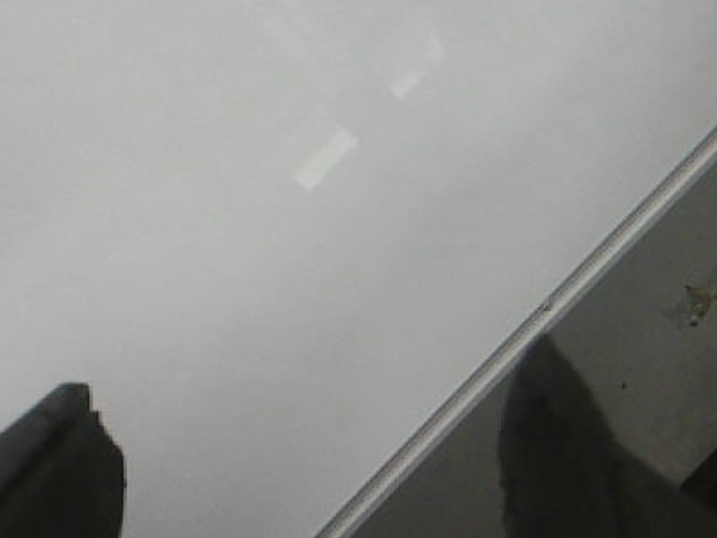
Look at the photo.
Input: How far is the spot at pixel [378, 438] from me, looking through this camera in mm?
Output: 413 mm
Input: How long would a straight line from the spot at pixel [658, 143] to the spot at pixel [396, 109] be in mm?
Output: 153 mm
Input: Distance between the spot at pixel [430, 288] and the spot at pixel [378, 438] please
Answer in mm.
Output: 79 mm
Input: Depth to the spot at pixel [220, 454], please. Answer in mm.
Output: 366 mm
